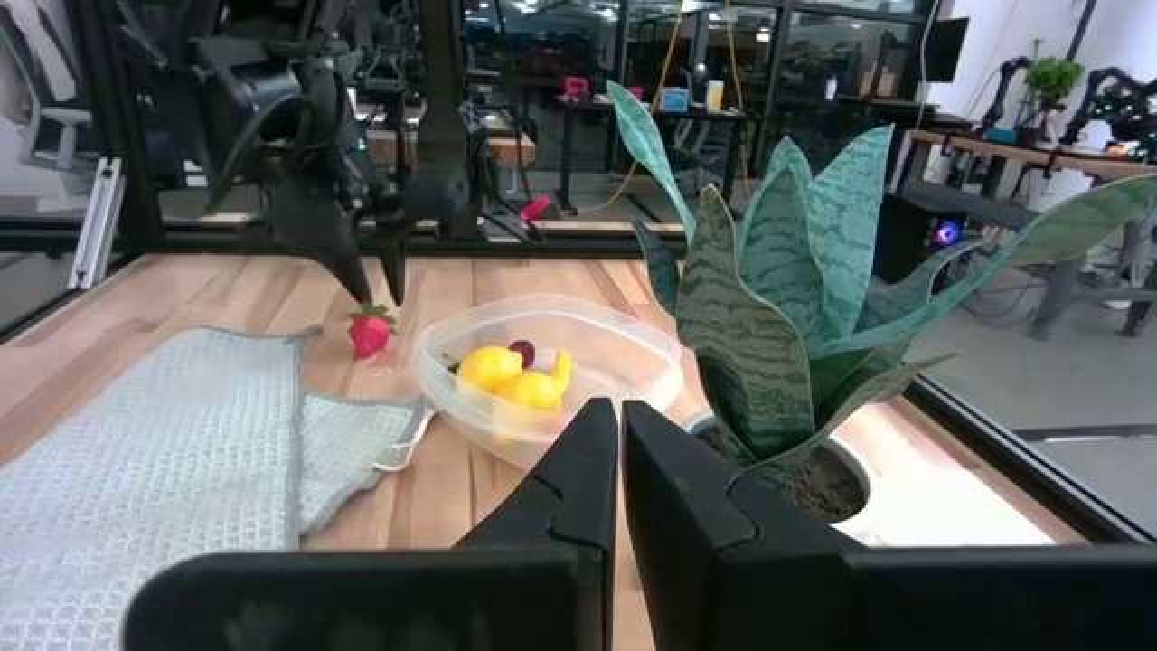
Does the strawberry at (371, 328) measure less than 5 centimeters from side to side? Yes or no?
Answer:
Yes
